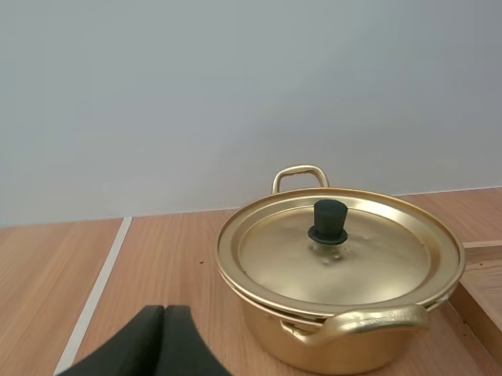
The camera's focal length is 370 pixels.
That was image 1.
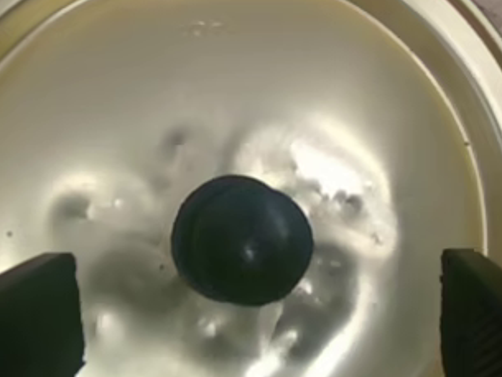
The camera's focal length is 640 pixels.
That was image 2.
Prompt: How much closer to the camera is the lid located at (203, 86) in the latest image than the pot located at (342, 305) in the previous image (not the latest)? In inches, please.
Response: 2.4 inches

